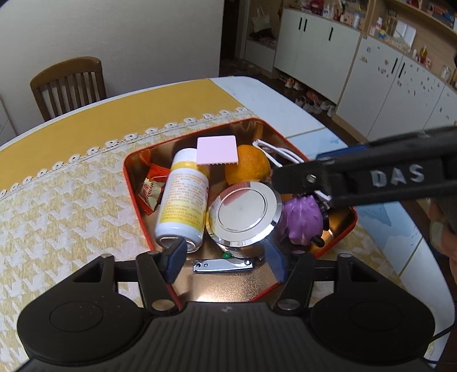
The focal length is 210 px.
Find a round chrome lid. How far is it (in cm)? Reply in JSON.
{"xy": [244, 213], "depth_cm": 19.5}
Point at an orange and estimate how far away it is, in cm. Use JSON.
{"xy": [247, 167], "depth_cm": 22.3}
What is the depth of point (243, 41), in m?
2.43
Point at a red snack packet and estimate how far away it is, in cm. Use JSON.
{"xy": [150, 190], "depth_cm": 22.4}
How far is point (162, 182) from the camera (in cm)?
22.7
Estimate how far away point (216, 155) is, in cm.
21.5
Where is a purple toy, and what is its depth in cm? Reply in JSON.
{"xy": [303, 219], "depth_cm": 19.0}
